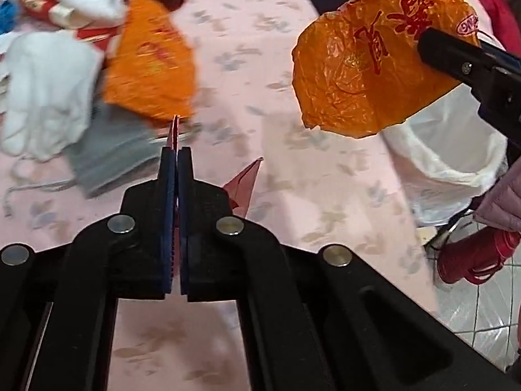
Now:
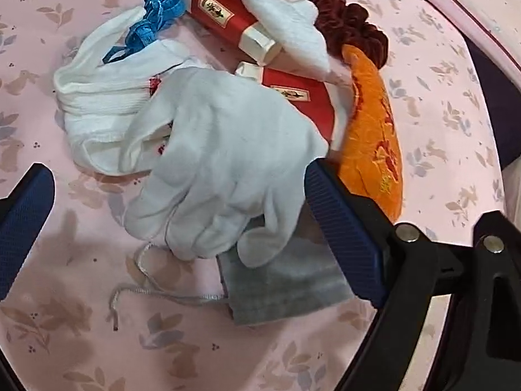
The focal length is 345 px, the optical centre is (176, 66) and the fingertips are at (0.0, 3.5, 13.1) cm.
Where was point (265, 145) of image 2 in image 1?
[61, 65]
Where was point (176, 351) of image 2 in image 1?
[55, 227]
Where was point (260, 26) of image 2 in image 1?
[62, 3]
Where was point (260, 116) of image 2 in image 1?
[53, 50]
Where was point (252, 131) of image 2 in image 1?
[52, 60]
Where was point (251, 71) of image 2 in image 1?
[65, 33]
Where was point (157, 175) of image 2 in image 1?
[10, 108]
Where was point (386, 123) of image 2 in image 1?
[155, 32]
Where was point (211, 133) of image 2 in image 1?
[30, 70]
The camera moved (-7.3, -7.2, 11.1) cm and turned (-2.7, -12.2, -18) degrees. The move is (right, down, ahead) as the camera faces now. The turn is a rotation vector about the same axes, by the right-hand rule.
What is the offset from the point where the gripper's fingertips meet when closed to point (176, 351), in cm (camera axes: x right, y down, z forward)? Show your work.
In image 1: (55, 227)
Lens distortion: too large to triangulate
Estimated depth ≈ 14.1 cm
Right of the camera ≈ 0.0 cm
Down from the camera ≈ 15.6 cm
From the fingertips = (right, down, depth) − fingertips = (0.0, 15.6, 14.1) − (0.0, 3.5, 13.1) = (0.0, 12.1, 1.0) cm
Between the fingers? no
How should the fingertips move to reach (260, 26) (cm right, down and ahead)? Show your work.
In image 1: (62, 3)
Lens distortion: too large to triangulate
Estimated depth ≈ 22.6 cm
Right of the camera = (x − centre x) × depth / focal length = (260 − 176) × 22.6 / 345 = 5.5 cm
Down from the camera = (y − centre y) × depth / focal length = (26 − 66) × 22.6 / 345 = -2.6 cm
From the fingertips = (right, down, depth) − fingertips = (5.5, -2.6, 22.6) − (0.0, 3.5, 13.1) = (5.5, -6.1, 9.5) cm
Between the fingers? no
